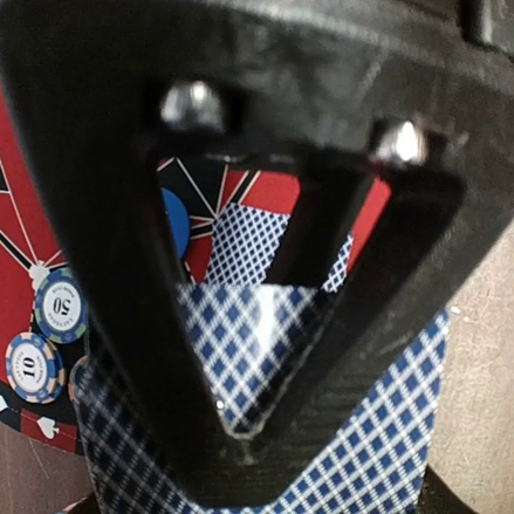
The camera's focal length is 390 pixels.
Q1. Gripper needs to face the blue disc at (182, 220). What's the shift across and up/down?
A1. Move 45 millimetres left and 19 millimetres up to align with the blue disc at (182, 220).

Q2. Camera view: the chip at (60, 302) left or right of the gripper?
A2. The chip at (60, 302)? left.

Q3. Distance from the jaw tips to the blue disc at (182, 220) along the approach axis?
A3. Approximately 115 millimetres.

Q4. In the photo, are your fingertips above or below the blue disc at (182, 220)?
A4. The fingertips appear below the blue disc at (182, 220) in the photo.

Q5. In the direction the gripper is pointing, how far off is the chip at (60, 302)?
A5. About 95 millimetres along the axis.

